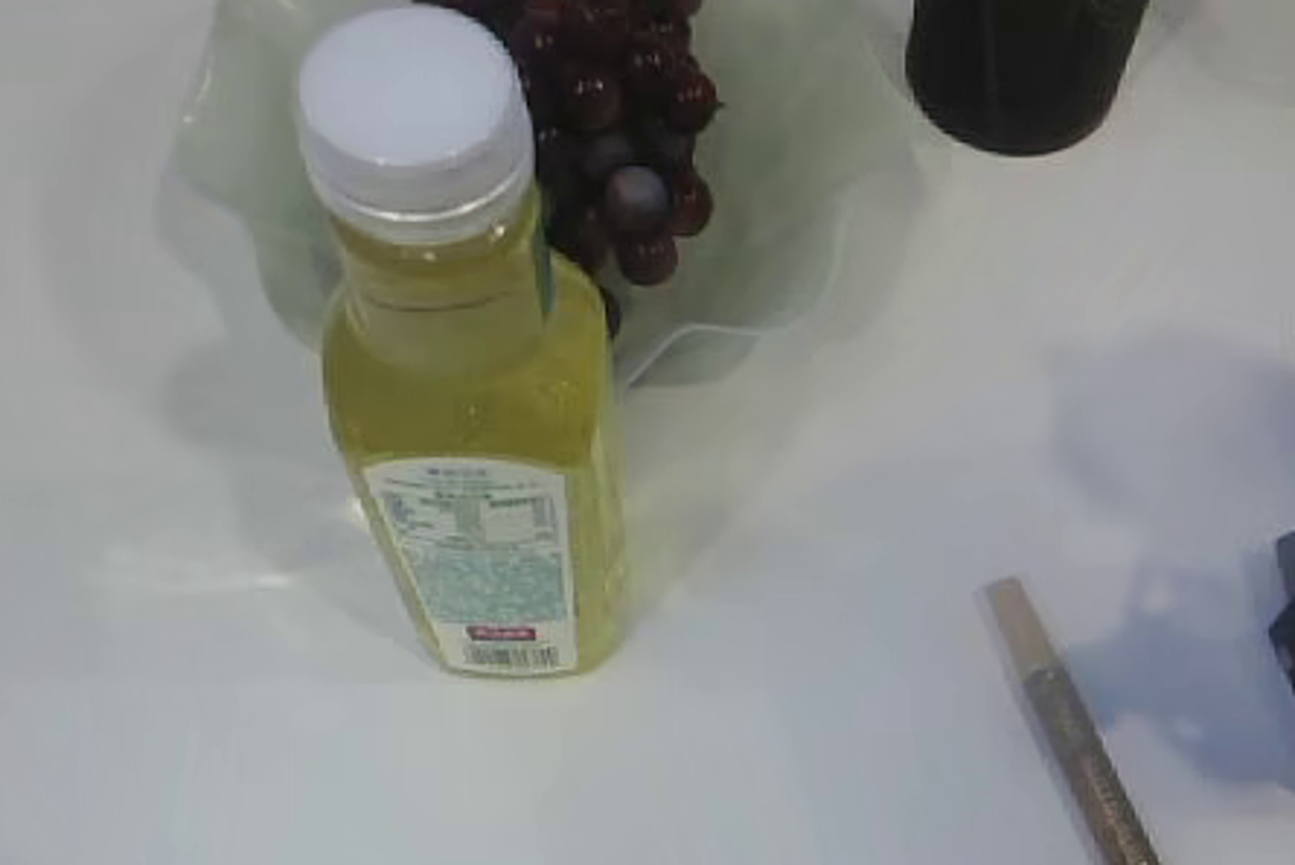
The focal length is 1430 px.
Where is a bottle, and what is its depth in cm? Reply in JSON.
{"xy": [467, 348], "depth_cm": 29.2}
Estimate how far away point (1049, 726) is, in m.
0.426
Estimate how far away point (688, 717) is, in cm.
42.3
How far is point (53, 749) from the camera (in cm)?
40.4
